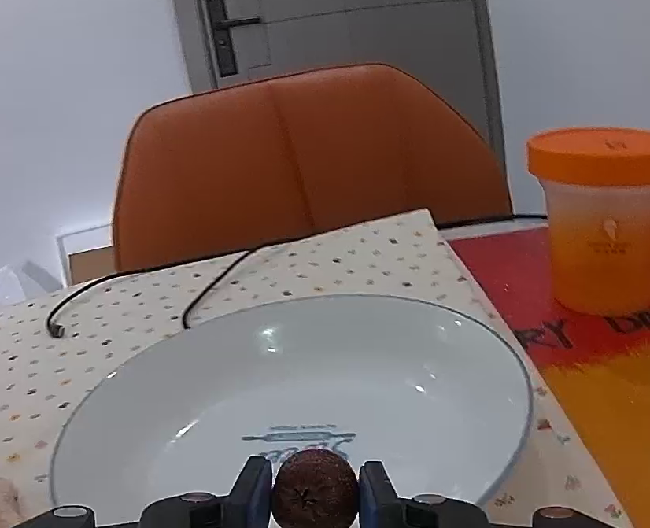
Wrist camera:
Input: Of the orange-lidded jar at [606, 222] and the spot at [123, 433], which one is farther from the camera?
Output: orange-lidded jar at [606, 222]
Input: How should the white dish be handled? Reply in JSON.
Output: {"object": "white dish", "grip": "hold firmly by the rim", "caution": "keep level and set down gently, as it may chip"}
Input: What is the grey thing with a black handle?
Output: A door.
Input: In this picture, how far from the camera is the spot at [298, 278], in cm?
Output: 47.0
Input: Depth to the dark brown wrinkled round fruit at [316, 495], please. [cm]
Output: 11.7
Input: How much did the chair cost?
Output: Can't tell from the photo.
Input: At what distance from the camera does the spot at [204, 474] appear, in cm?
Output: 25.9
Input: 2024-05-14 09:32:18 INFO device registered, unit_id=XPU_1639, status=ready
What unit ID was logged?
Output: The logged unit ID was XPU_1639.
